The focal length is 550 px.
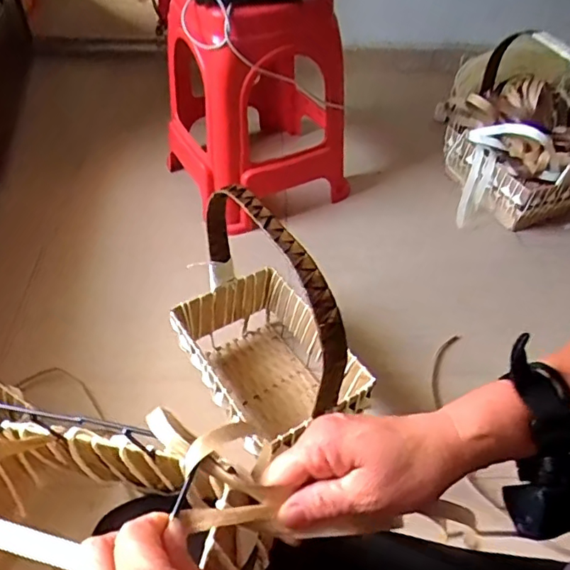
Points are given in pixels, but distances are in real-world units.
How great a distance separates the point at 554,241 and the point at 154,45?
6.593 ft

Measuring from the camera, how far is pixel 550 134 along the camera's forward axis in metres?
1.36

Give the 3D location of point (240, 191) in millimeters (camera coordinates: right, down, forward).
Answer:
(-70, -148, 866)

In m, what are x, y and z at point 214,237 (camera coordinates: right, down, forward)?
(-0.130, -0.088, 1.004)

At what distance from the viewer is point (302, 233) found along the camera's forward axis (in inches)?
57.95

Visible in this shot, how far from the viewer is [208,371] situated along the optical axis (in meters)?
0.95

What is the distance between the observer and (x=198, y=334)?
1109mm

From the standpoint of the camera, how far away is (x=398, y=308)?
4.077ft

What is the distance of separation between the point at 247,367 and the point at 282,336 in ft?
0.36

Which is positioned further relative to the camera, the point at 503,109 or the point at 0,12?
the point at 0,12

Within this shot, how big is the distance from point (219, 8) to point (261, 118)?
69.6 centimetres

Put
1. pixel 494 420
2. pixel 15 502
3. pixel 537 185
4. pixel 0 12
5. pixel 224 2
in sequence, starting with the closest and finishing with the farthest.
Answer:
pixel 494 420 → pixel 15 502 → pixel 224 2 → pixel 537 185 → pixel 0 12

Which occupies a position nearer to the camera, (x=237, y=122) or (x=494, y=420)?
(x=494, y=420)

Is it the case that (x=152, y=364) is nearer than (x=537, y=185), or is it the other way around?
(x=152, y=364)

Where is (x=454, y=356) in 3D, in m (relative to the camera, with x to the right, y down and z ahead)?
(0.369, 0.157, 1.189)

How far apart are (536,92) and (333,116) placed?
55.9 cm

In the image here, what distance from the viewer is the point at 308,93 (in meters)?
1.44

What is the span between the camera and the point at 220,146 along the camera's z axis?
1.30 m

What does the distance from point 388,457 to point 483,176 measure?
4.449ft

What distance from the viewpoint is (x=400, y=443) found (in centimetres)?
31.7

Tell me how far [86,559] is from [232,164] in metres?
1.13

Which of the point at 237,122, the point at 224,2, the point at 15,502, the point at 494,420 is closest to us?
the point at 494,420

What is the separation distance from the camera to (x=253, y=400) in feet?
3.51
